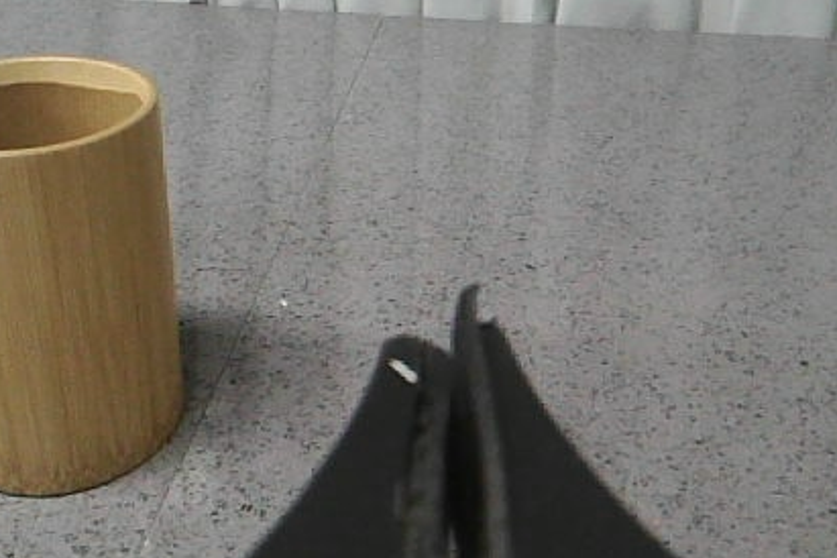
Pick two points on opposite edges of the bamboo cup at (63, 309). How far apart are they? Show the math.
Actual size: about 14.9 cm
Opposite edges: (10, 60), (100, 480)
Apparent size = sqrt((100 - 10)^2 + (480 - 60)^2) = 430 px
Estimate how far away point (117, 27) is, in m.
0.769
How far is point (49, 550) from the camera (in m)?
0.323
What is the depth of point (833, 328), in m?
0.440
